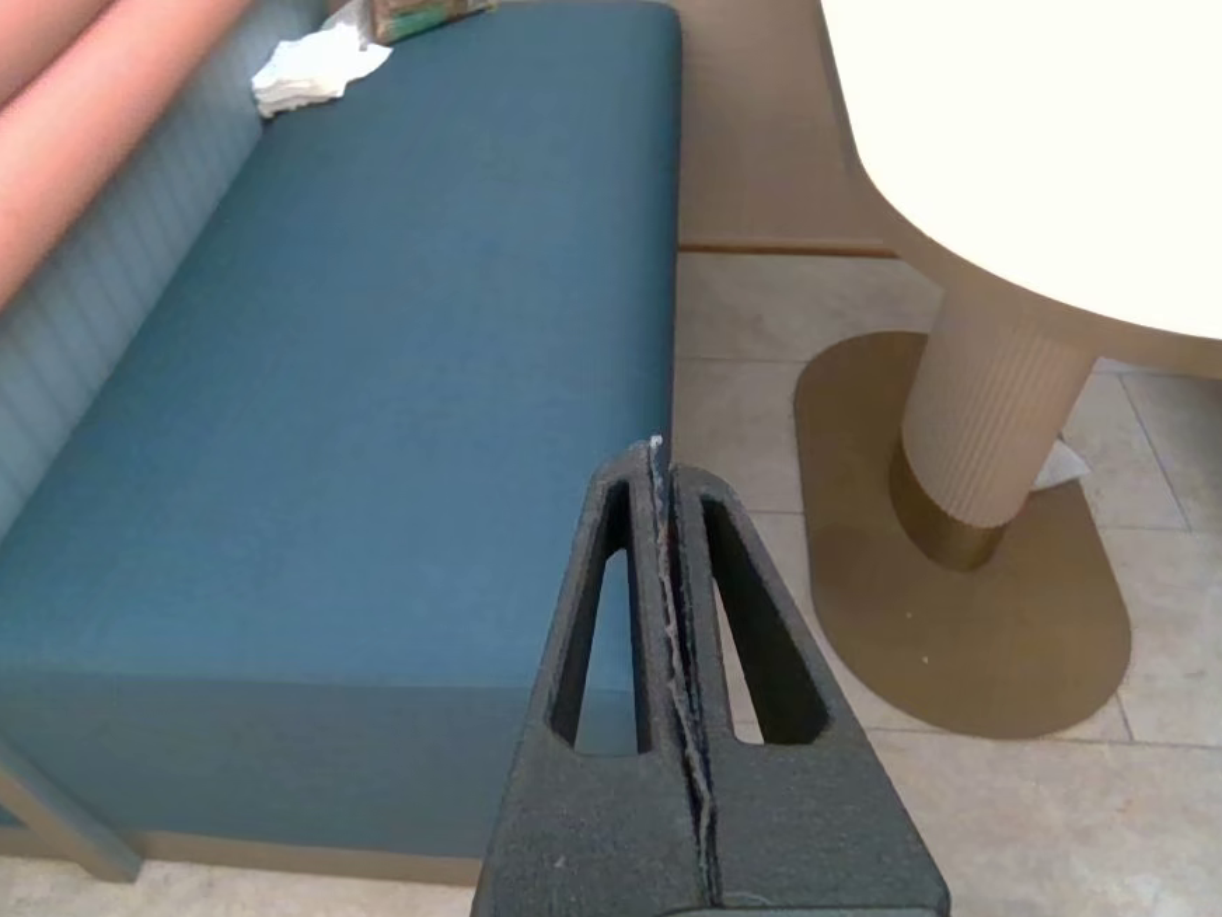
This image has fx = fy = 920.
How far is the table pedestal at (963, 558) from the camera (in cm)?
108.9
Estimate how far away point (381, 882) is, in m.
0.97
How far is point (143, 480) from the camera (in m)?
0.73
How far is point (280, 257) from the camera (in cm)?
93.7
